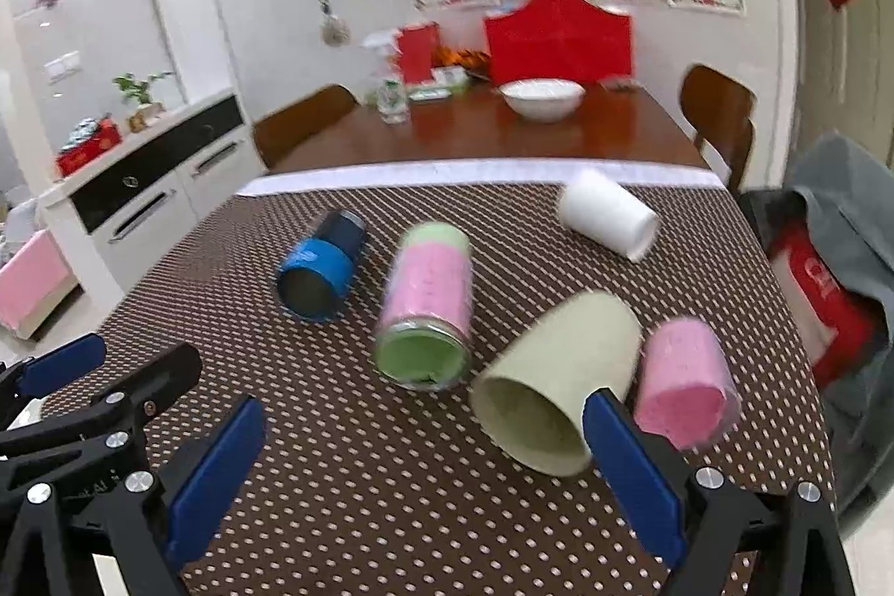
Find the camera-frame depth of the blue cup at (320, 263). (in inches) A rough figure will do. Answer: 14
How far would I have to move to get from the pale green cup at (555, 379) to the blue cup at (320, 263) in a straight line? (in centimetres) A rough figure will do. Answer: 23
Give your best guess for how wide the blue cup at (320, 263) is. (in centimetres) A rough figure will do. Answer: 6
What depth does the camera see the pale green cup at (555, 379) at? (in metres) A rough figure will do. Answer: 0.19
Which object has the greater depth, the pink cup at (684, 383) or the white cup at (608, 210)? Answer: white cup
